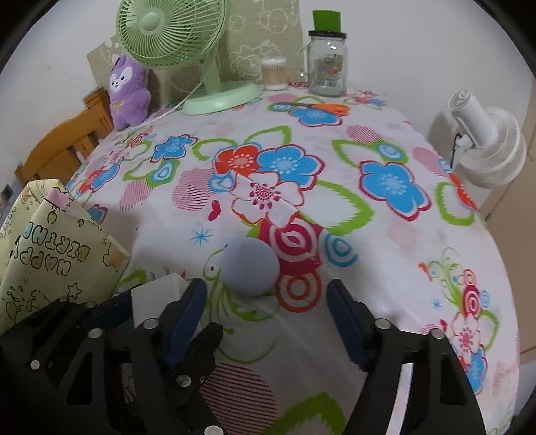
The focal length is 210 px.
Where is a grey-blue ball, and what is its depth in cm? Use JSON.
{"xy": [250, 265], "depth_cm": 13.2}
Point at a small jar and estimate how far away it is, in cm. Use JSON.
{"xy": [274, 67], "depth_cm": 33.1}
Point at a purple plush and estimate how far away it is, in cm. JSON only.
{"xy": [129, 94], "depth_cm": 32.7}
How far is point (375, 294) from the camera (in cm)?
11.7
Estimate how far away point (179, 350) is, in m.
0.07
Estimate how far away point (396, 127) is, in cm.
24.5
